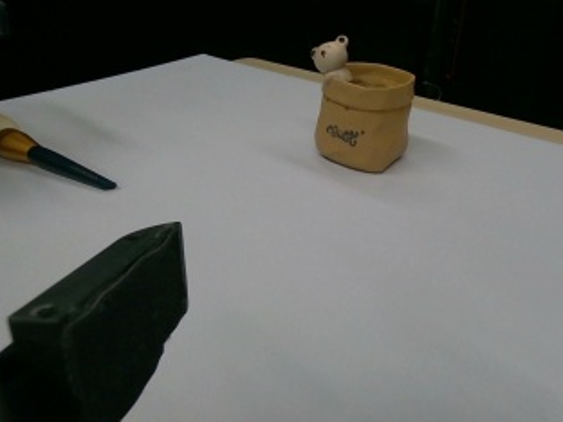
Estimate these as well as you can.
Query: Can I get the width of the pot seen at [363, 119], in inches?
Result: around 3.0 in
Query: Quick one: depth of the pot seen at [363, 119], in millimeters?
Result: around 320 mm
